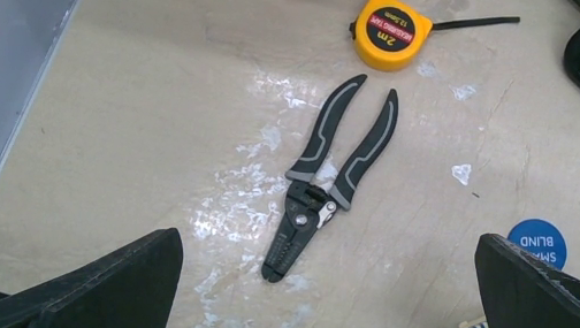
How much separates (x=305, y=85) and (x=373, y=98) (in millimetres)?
57

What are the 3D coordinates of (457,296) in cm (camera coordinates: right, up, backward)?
(12.8, -10.1, -36.8)

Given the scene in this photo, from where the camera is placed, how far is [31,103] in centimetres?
41.0

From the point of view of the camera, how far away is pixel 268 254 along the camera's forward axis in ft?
1.221

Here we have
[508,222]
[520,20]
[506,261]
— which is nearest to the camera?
[506,261]

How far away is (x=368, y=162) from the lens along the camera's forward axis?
0.384m

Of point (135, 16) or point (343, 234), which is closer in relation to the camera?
point (343, 234)

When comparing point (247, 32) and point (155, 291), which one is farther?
point (247, 32)

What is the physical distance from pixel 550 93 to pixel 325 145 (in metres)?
0.202

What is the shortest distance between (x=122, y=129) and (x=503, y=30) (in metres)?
0.329

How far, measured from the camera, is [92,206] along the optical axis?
39.1cm

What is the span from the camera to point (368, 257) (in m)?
0.377

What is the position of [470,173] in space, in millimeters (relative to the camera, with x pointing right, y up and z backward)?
(146, -7, -388)

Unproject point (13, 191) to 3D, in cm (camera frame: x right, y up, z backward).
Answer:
(-20.4, -2.0, -39.5)

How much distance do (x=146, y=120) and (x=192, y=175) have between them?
58mm

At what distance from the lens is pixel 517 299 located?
0.107 metres

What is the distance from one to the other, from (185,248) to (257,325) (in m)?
0.078

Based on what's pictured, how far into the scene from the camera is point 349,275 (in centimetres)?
37.4

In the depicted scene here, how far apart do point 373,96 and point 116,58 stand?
209 millimetres

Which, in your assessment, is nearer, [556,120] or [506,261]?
[506,261]

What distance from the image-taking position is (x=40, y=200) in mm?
393

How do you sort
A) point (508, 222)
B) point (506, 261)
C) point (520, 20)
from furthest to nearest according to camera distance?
point (520, 20), point (508, 222), point (506, 261)

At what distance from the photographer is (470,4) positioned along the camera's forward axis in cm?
42.1
